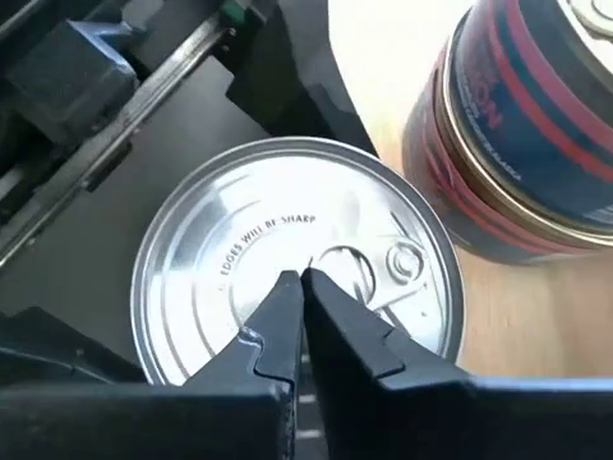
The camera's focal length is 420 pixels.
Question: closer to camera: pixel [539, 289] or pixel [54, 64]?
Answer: pixel [54, 64]

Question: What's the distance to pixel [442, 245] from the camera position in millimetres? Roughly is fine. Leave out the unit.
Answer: 115

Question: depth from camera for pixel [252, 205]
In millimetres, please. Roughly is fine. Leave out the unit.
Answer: 113

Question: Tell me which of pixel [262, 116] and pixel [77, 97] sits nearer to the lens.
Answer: pixel [77, 97]

